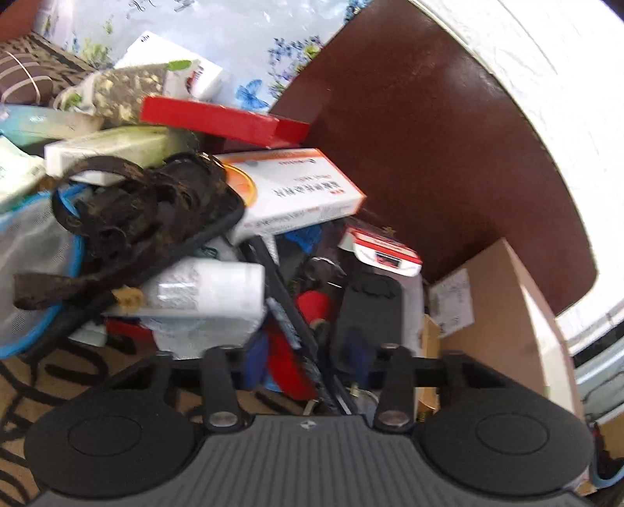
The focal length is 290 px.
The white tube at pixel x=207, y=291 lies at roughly 5 in from the camera.
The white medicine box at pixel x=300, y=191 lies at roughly 8 in from the camera.
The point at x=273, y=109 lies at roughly 10 in from the camera.
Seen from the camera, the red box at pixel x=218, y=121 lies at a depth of 6 in.
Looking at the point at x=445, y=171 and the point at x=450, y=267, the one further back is the point at x=450, y=267.
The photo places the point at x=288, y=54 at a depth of 9 in.
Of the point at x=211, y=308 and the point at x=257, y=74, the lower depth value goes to the point at x=211, y=308.
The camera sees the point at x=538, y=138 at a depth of 8 in.
